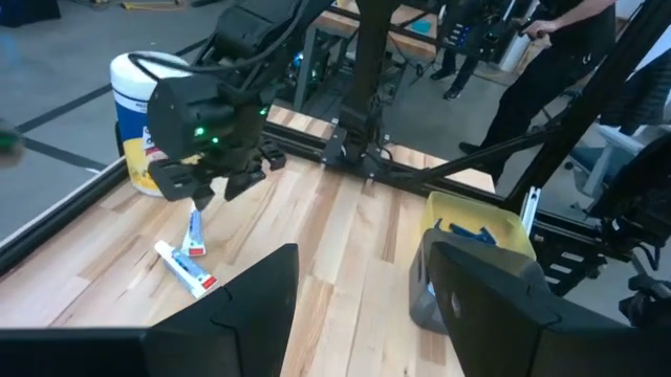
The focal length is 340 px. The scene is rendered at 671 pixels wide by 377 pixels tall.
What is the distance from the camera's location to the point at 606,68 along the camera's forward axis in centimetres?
52.7

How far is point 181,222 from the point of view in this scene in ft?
1.804

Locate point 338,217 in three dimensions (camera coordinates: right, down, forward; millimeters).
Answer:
(1, 48, 643)

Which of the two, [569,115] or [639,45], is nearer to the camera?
[639,45]

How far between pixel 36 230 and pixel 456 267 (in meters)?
0.594

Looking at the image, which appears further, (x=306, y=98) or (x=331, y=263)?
(x=306, y=98)

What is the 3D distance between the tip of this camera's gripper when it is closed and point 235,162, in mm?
347

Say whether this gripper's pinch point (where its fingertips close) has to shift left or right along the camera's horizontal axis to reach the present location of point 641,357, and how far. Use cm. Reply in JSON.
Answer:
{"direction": "right", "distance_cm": 2.7}

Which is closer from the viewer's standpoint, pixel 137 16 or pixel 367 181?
pixel 367 181

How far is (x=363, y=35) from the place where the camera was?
1.770ft

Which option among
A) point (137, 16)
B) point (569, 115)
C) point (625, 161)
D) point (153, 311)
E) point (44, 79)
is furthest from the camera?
point (137, 16)

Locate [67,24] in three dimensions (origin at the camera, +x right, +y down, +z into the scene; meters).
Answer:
(-2.435, -1.510, 3.031)

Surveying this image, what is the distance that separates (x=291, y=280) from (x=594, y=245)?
86.0 cm

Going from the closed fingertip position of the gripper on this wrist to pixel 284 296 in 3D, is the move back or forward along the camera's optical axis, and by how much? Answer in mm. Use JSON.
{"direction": "back", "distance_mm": 24}

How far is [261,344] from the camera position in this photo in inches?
2.70

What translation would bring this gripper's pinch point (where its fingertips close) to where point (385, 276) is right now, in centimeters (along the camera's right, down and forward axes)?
(6.8, 12.2, 45.1)

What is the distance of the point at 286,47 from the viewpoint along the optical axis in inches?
13.96

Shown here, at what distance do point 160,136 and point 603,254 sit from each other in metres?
0.876

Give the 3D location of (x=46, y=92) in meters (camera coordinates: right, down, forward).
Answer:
(-1.901, -0.649, 2.195)

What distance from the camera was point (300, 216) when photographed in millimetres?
621

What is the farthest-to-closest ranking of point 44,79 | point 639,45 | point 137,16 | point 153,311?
point 137,16
point 44,79
point 639,45
point 153,311

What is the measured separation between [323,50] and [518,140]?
219.5 cm

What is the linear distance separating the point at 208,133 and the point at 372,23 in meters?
0.328

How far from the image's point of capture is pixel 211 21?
3955 mm

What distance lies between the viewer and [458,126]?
3.065 metres

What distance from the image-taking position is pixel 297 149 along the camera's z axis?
2.495 feet

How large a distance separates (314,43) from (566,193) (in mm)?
2071
